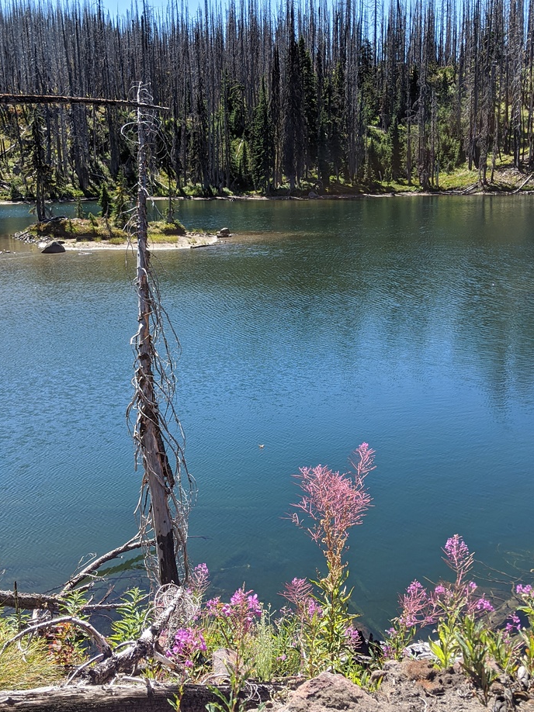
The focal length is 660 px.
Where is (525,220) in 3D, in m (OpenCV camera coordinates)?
(18.23, -9.57, 46.79)

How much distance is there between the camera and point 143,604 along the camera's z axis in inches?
345

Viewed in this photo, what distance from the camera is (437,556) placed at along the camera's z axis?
10215 millimetres

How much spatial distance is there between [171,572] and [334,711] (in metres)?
4.25

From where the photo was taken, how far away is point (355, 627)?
8119mm

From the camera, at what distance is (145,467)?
7394mm

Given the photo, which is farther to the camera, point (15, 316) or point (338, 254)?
point (338, 254)

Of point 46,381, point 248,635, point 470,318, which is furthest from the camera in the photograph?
point 470,318

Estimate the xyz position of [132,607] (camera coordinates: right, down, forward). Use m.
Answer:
(-1.28, 2.39, 6.26)

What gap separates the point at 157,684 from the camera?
14.2ft

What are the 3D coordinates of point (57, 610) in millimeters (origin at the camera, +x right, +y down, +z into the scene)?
(-2187, 2665, 6909)

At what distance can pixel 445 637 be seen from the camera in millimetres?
4708

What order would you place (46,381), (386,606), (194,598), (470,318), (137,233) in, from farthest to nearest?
1. (470,318)
2. (46,381)
3. (386,606)
4. (137,233)
5. (194,598)

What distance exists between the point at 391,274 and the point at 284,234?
50.5 feet

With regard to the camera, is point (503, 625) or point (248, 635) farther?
point (503, 625)

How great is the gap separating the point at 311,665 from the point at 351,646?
2.21 ft

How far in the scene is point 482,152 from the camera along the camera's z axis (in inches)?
2853

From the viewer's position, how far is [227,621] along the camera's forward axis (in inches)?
196

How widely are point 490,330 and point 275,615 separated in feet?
50.7

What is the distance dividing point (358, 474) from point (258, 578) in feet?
13.6

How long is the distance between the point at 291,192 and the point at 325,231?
3282 centimetres

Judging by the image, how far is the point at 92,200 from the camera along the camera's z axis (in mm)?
73642

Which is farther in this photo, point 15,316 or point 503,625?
point 15,316
